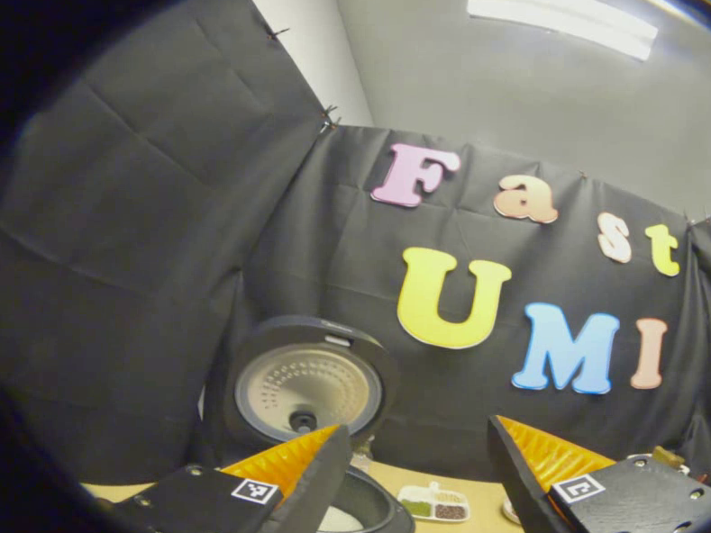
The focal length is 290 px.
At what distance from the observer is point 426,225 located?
99.5 cm

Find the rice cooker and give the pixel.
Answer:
(362, 524)

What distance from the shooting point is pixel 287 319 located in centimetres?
35.5

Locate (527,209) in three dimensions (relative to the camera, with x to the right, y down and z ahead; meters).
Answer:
(0.655, -0.269, 0.956)

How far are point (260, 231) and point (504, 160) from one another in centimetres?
108.3

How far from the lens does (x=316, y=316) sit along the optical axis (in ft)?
2.97

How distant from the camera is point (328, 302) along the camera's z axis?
0.93 meters

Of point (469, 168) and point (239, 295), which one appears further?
point (469, 168)

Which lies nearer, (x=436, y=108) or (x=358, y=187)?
(x=358, y=187)

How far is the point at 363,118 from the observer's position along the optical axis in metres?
2.50

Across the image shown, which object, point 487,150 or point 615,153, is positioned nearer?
point 487,150

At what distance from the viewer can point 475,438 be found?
0.68 metres

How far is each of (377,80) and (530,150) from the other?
5.378 ft

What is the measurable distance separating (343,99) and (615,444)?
3.04 metres

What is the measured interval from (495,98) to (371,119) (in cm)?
128.3

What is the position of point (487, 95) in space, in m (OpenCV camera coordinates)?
(1.011, -1.706, 1.865)

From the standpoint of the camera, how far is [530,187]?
100.2cm

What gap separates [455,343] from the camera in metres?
0.80
